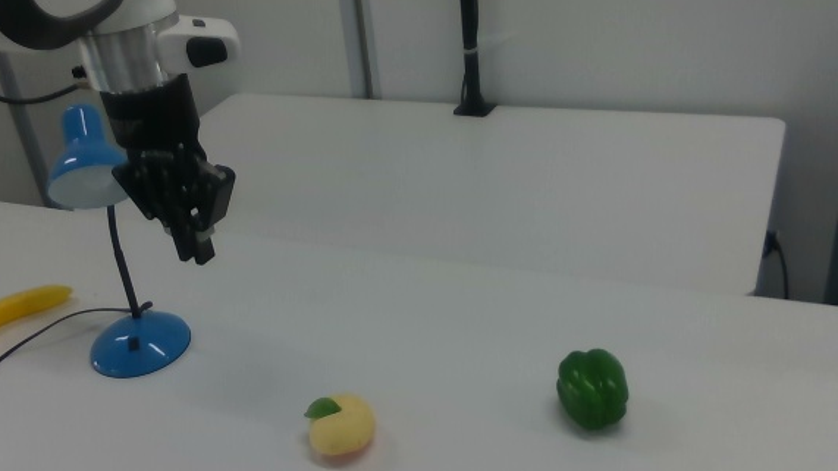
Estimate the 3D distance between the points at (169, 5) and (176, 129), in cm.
10.1
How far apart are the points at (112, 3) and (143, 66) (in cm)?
6.1
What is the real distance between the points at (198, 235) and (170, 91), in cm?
14.1
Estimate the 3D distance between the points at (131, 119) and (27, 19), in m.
0.140
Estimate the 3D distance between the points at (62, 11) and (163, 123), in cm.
14.1
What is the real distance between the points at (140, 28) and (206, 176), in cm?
13.7
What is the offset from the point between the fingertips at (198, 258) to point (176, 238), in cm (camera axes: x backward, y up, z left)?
1.7, 1.9, 1.8
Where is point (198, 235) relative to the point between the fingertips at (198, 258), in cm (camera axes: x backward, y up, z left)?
3.0, 2.1, -0.6
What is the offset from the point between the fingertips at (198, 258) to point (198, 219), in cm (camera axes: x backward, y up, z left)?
5.1, 3.4, -1.0
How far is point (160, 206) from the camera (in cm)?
81.8
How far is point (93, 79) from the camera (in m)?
0.735
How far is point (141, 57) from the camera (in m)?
0.716
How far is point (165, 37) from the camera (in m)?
0.717
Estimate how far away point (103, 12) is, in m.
0.669
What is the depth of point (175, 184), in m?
0.790
